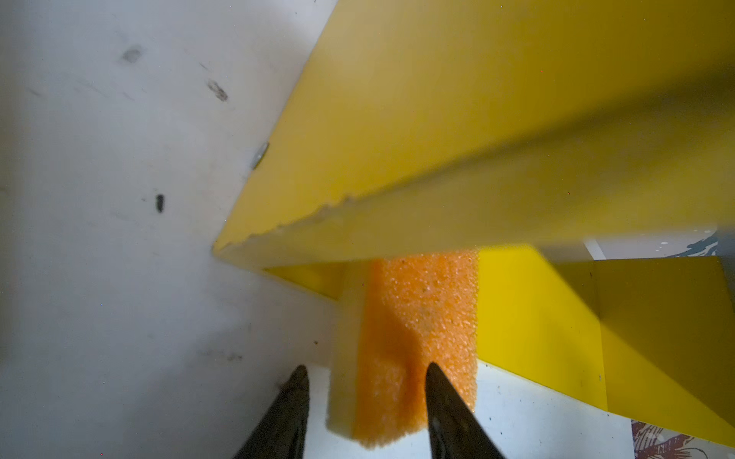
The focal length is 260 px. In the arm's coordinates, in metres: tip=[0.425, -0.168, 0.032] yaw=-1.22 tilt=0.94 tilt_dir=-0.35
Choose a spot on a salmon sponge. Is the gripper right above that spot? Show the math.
Salmon sponge: at (407, 321)
Going straight down, the gripper lands at: (363, 373)
Gap right in the image ≈ 0.009 m
Gap up in the image ≈ 0.017 m
Image right, in the arm's axes = (cos(yaw), sin(yaw)) = (cos(-1.22), sin(-1.22)) = (0.344, -0.939)
Image up, in the arm's axes = (-sin(yaw), cos(yaw)) = (0.939, 0.344)
Move = gap right × image right + gap up × image up = 0.009 × (0.344, -0.939) + 0.017 × (0.939, 0.344) = (0.019, -0.003) m
Target = tip + move = (0.425, -0.168) + (0.019, -0.003) = (0.444, -0.171) m
Distance to move = √(0.019² + (-0.003)²) = 0.019 m
Lined up (within 0.02 m)? 0.019 < 0.02, so yes
